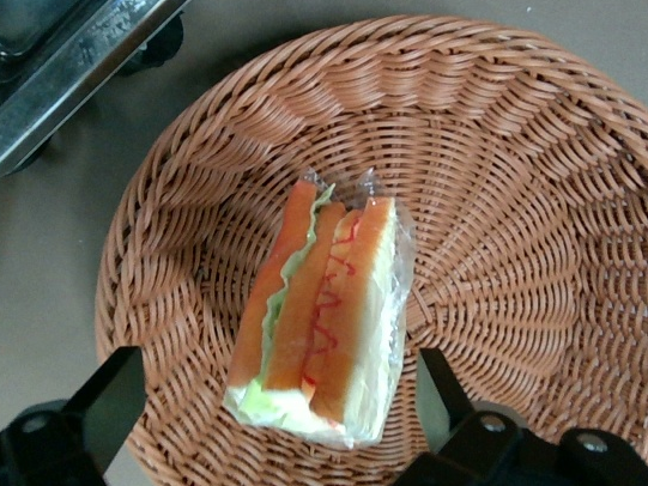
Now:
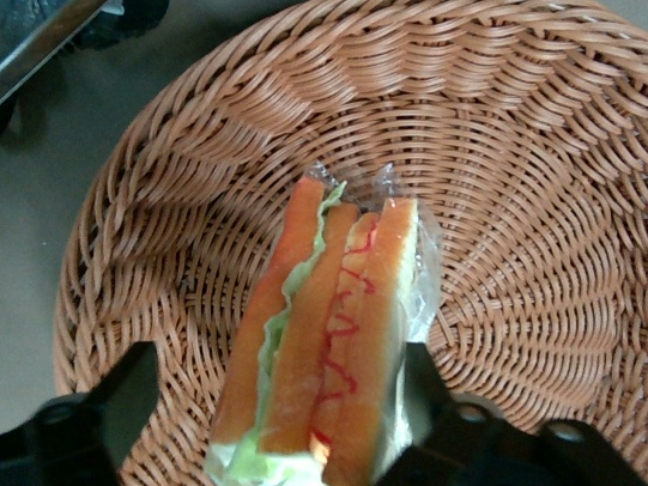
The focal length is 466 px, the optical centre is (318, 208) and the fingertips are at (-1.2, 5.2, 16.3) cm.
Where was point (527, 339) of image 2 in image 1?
[496, 316]
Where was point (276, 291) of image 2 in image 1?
[276, 274]
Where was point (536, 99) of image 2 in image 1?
[495, 111]
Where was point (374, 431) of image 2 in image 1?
[349, 374]
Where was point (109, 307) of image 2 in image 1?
[140, 291]
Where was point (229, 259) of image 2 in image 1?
[238, 251]
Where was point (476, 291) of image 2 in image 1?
[449, 275]
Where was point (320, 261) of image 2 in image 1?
[312, 250]
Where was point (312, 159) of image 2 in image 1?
[306, 165]
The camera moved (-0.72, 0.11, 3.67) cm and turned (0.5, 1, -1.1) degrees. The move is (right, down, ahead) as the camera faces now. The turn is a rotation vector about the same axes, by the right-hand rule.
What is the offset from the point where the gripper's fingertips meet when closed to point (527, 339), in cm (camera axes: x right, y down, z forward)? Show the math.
Match in image 1: (496, 316)
Lens distortion: small
Corrected for the turn = (496, 316) rotated by (-0.5, -1, 1.1) degrees = (485, 323)
Parallax in x = 485 − 527 = -42 px
Pixels from centre = 485 − 318 = 167 px
Depth = (focal length × move right − pixels from centre × move ahead) / parallax = (466 × (-0.72) − 167 × 3.67) / (-42) = (-335.52 − 612.89) / (-42) = -948.41 / (-42) = 22.6 cm
Right of the camera = (x − centre x) × depth / focal length = (527 − 318) × 22.6 / 466 = 10.1 cm
Down from the camera = (y − centre y) × depth / focal length = (339 − 208) × 22.6 / 466 = 6.4 cm
From the fingertips = (right, down, depth) − fingertips = (10.1, 6.4, 22.6) − (-1.2, 5.2, 16.3) = (11.3, 1.2, 6.3) cm
If I closed now, would that point be between the fingertips? no
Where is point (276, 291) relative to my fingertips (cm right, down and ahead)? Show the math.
Match in image 1: (276, 274)
Lens distortion: small
Corrected for the turn = (276, 274) rotated by (-0.5, -1, 1.1) degrees = (266, 277)
Parallax in y = 277 − 291 = -14 px
Pixels from centre = 277 − 208 = 69 px
Depth = (focal length × move down − pixels from centre × move ahead) / parallax = (466 × 0.11 − 69 × 3.67) / (-14) = (51.26 − 253.23) / (-14) = -201.97 / (-14) = 14.4 cm
Right of the camera = (x − centre x) × depth / focal length = (276 − 318) × 14.4 / 466 = -1.3 cm
Down from the camera = (y − centre y) × depth / focal length = (291 − 208) × 14.4 / 466 = 2.6 cm
From the fingertips = (right, down, depth) − fingertips = (-1.3, 2.6, 14.4) − (-1.2, 5.2, 16.3) = (-0.1, -2.6, -1.9) cm
If I closed now, would that point be between the fingertips? no
